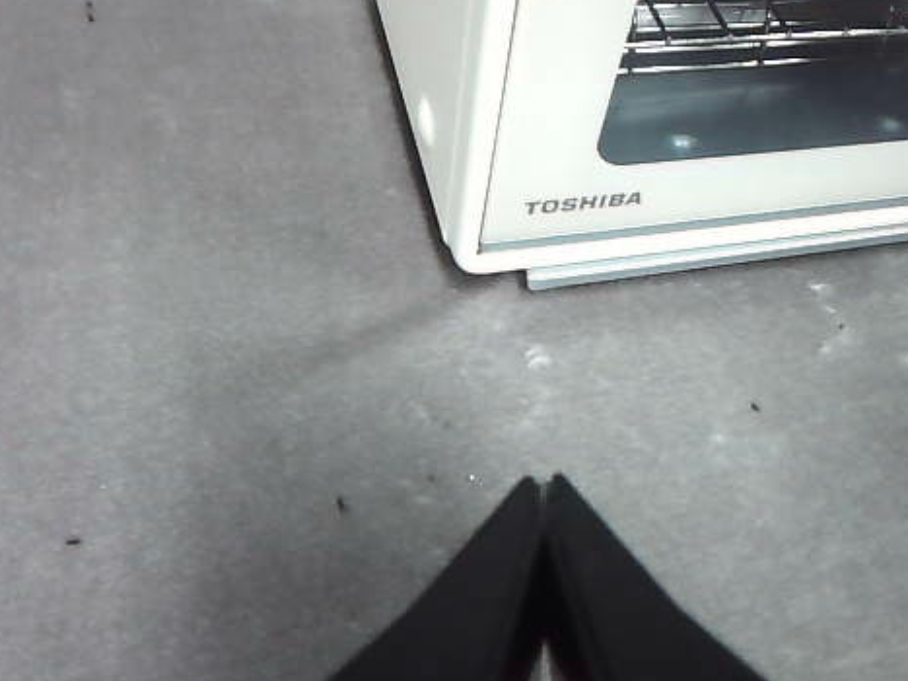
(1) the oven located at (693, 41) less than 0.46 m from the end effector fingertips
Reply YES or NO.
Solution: YES
